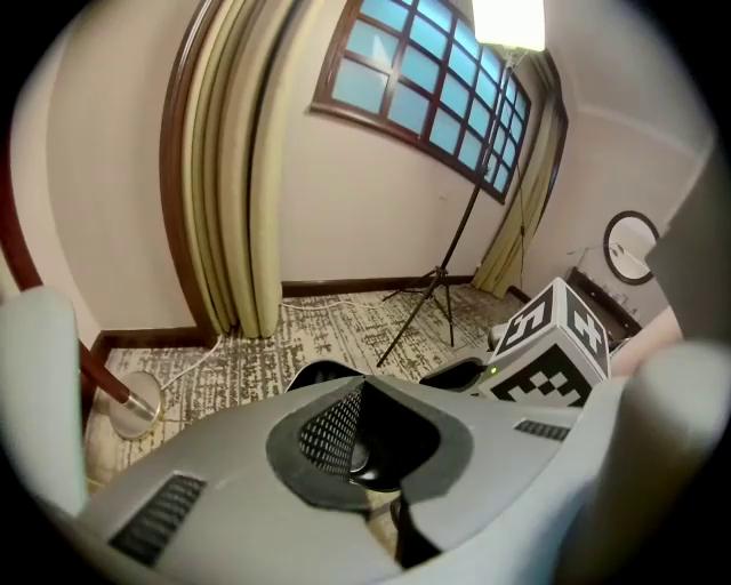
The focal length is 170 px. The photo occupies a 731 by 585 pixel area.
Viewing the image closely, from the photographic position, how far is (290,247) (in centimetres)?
79.7

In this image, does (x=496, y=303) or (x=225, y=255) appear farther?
(x=496, y=303)

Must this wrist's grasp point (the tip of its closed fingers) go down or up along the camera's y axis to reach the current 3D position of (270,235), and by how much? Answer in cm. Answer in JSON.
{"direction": "up", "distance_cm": 23.5}

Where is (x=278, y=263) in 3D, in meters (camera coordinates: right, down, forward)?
(-0.375, -0.123, 0.731)

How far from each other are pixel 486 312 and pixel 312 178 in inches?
64.67

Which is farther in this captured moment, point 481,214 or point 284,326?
point 481,214

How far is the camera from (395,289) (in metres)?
1.278

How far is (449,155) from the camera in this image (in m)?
0.825

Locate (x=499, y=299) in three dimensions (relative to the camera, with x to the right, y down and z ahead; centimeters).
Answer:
(157.2, 10.8, 164.5)

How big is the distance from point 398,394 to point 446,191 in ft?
4.080

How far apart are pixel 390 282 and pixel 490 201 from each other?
3.847ft

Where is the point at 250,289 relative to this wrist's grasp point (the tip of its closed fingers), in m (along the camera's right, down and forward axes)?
(-0.406, -0.056, 0.449)

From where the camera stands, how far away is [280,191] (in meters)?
0.590

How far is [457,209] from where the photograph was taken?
3.580 feet

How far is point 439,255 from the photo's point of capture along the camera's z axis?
129.1 cm

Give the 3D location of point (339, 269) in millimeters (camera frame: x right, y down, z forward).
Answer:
(-126, -126, 1003)

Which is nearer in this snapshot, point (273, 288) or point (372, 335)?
point (273, 288)

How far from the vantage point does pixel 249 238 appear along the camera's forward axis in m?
0.472

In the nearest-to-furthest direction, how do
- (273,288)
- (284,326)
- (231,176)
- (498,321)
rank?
1. (231,176)
2. (273,288)
3. (284,326)
4. (498,321)

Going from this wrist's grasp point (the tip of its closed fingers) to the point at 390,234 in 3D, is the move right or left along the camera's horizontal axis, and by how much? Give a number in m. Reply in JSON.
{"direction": "right", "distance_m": 0.166}

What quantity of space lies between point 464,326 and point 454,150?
3.878 ft

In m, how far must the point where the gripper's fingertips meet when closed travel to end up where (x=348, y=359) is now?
0.667

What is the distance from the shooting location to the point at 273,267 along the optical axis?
640 millimetres

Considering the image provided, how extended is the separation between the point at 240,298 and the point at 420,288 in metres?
1.256

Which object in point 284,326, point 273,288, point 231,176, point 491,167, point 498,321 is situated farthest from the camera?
point 498,321

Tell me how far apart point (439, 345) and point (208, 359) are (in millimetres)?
1122

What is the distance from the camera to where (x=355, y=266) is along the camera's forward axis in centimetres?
104.1
